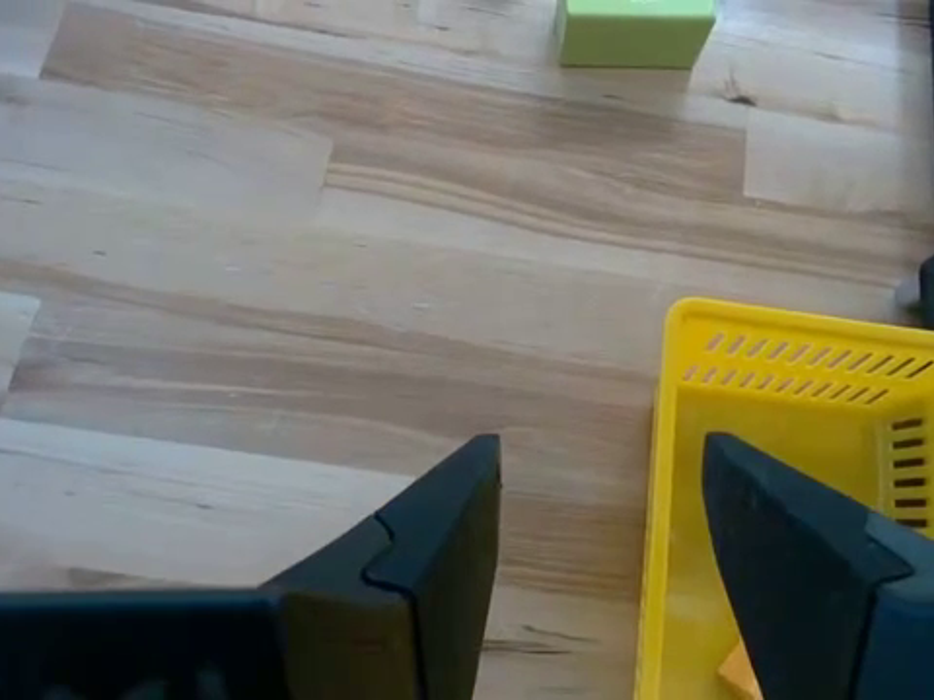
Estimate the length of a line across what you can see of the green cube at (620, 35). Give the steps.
Actual span: about 6.2 cm
Edge pixels: (559, 35), (707, 35)
Apparent span = 707 - 559 = 148 px
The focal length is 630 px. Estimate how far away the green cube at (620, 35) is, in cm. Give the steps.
Distance from the camera = focal length * actual span / apparent span = 630 * 6.2 / 148 = 26.4 cm
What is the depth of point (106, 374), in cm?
22.5
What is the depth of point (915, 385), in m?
0.22
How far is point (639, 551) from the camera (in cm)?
22.8
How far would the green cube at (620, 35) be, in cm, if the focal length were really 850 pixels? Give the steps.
Distance from the camera = focal length * actual span / apparent span = 850 * 6.2 / 148 = 35.6 cm
